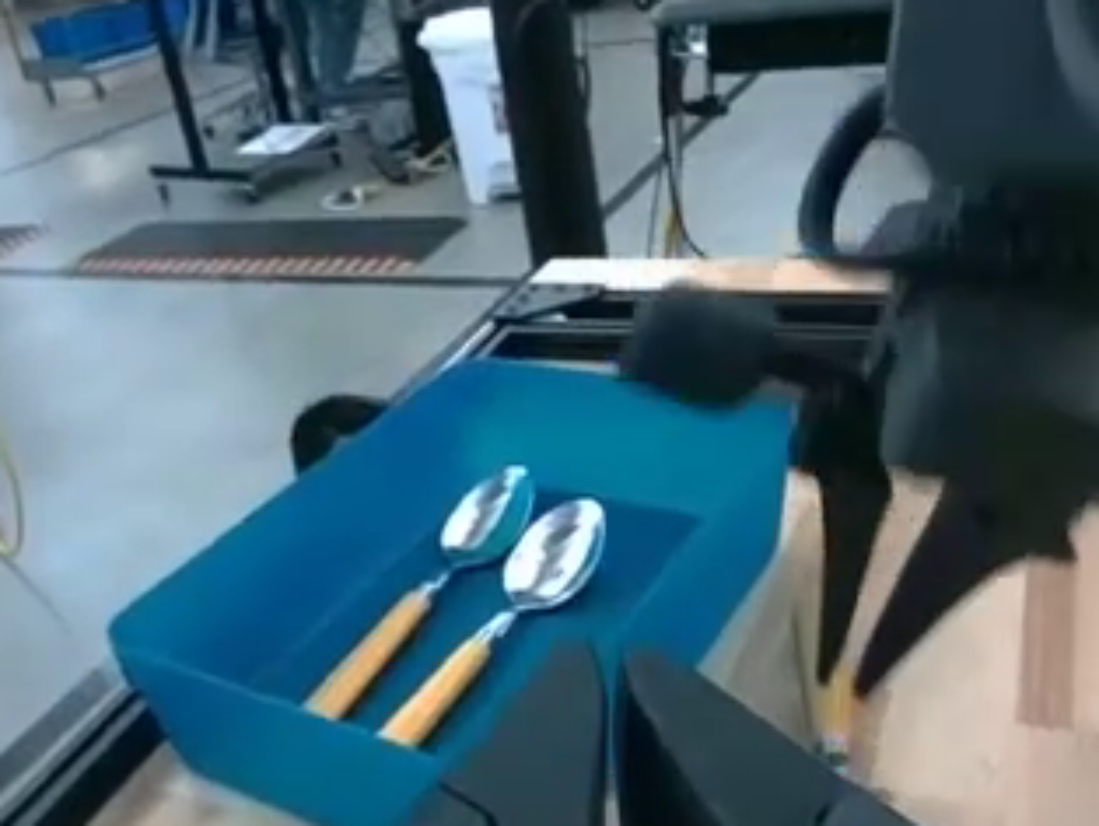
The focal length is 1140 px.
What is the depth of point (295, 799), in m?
0.405
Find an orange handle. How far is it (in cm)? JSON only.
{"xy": [358, 670], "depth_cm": 46.9}
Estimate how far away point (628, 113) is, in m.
4.405
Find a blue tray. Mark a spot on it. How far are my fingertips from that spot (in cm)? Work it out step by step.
Where the fingertips would meet: pixel (608, 688), depth ≈ 11.0 cm
Blue tray: pixel (239, 631), depth ≈ 47.6 cm
Ahead = object depth − fingertip depth = 47.6 − 11.0 = 36.6 cm
Right of the fingertips ≈ -12.1 cm
Down from the fingertips ≈ 4.1 cm
Distance = √(ahead² + right² + down²) = √(36.6² + (-12.1)² + 4.1²) = 38.8 cm
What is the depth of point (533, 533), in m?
0.524
